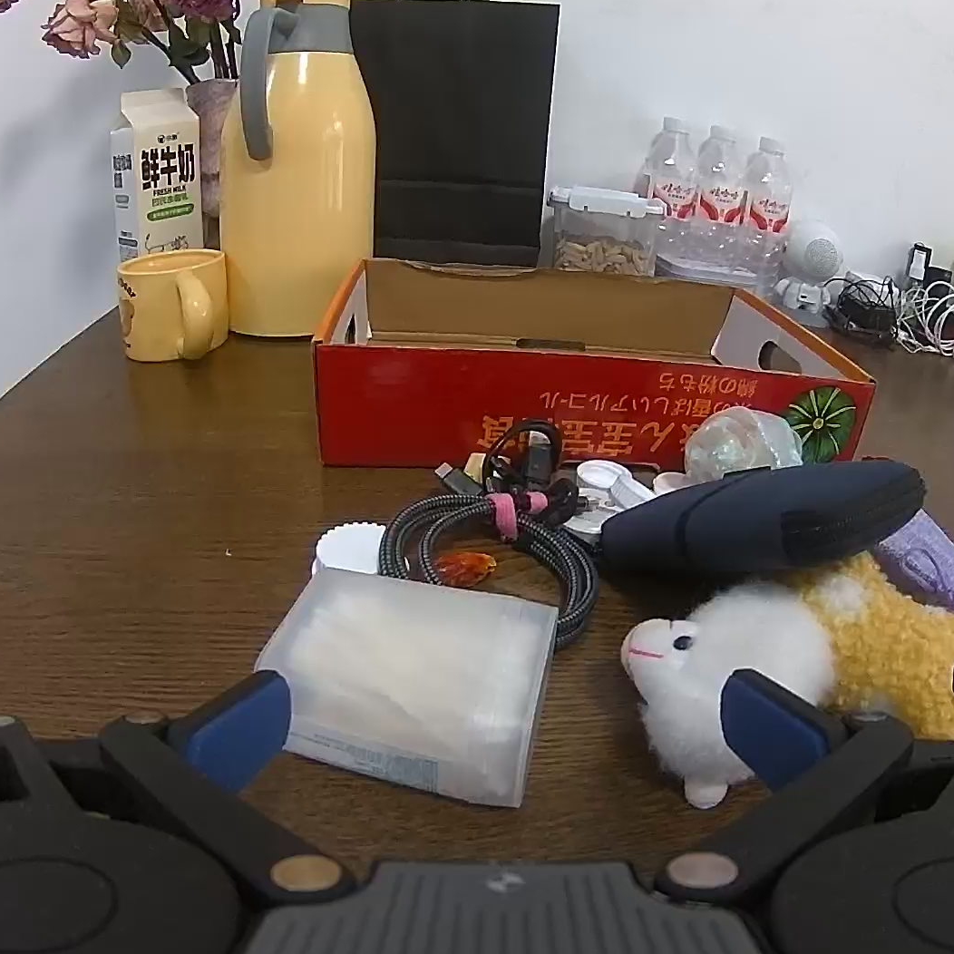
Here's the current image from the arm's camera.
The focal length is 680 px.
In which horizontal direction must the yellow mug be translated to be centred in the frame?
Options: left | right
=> right
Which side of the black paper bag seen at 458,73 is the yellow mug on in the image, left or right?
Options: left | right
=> left
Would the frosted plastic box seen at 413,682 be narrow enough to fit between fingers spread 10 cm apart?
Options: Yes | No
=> Yes
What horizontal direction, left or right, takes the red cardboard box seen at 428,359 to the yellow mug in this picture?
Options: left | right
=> left
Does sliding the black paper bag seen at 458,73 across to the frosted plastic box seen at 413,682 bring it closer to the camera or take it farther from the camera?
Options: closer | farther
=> closer
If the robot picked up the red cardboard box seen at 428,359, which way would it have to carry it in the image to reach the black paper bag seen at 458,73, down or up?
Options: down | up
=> up
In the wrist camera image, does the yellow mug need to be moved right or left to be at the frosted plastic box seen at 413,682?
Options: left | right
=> right
